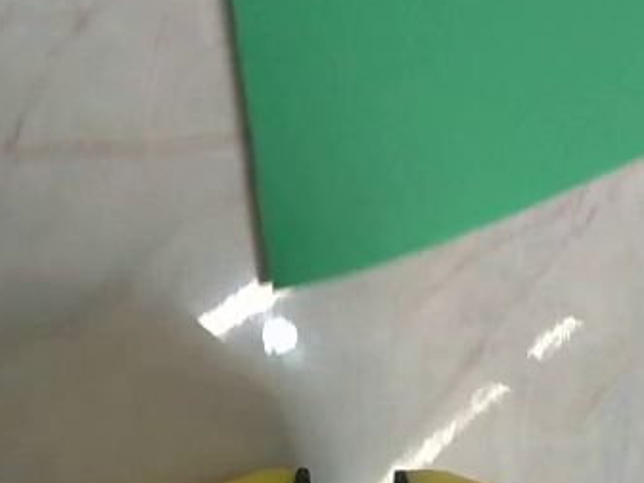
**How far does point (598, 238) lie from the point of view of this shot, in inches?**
5.2 in from the camera.

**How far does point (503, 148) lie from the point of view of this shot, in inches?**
4.3 in from the camera.

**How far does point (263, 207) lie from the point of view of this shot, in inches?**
3.4 in from the camera.

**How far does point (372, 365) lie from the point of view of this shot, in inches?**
4.0 in from the camera.

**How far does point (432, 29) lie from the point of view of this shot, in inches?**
3.9 in from the camera.

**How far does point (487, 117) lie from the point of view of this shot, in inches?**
4.2 in from the camera.

